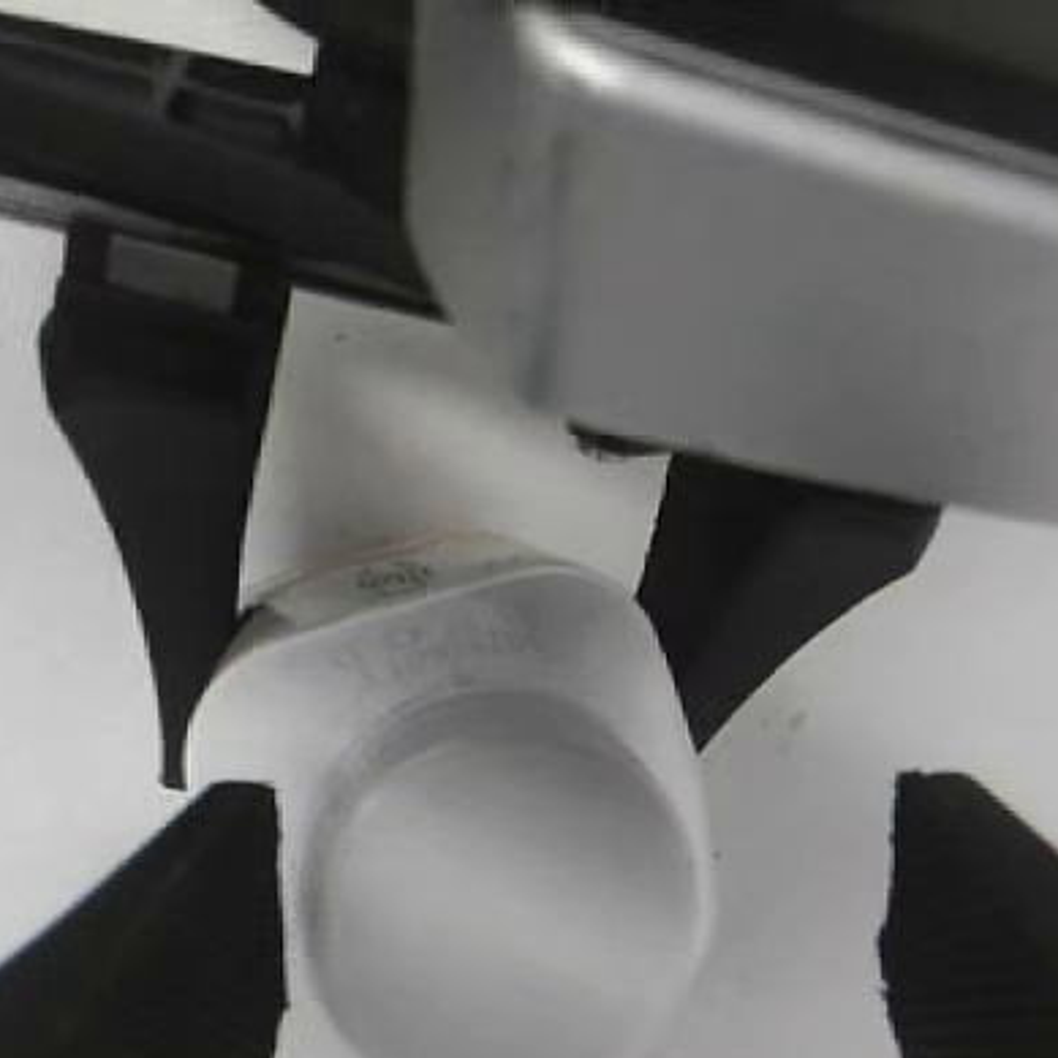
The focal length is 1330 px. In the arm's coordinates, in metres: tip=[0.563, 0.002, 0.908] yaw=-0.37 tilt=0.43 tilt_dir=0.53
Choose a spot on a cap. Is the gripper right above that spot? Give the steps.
Cap: at (504, 901)
Spot straight below the gripper: (563, 852)
Offset right in the picture ≈ -0.006 m
Offset up in the picture ≈ -0.003 m
Picture right, in the arm's axes = (cos(yaw), sin(yaw)) = (cos(-0.37), sin(-0.37)) = (0.932, -0.362)
Picture up, in the arm's axes = (-sin(yaw), cos(yaw)) = (0.362, 0.932)
Move = offset right × picture right + offset up × picture up = -0.006 × (0.932, -0.362) + (-0.003) × (0.362, 0.932) = (-0.007, -0.001) m
Target = tip + move = (0.563, 0.002) + (-0.007, -0.001) = (0.556, 0.001) m
Distance to move = √((-0.007)² + (-0.001)²) = 0.007 m
Lined up (within 0.02 m)? 0.007 < 0.02, so yes
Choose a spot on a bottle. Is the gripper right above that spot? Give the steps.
Bottle: at (428, 654)
Spot straight below the gripper: (563, 852)
Offset right in the picture ≈ -0.009 m
Offset up in the picture ≈ 0.017 m
Picture right, in the arm's axes = (cos(yaw), sin(yaw)) = (cos(-0.37), sin(-0.37)) = (0.932, -0.362)
Picture up, in the arm's axes = (-sin(yaw), cos(yaw)) = (0.362, 0.932)
Move = offset right × picture right + offset up × picture up = -0.009 × (0.932, -0.362) + 0.017 × (0.362, 0.932) = (-0.002, 0.019) m
Target = tip + move = (0.563, 0.002) + (-0.002, 0.019) = (0.561, 0.021) m
Distance to move = √((-0.002)² + 0.019²) = 0.019 m
Lined up (within 0.02 m)? 0.019 < 0.02, so yes
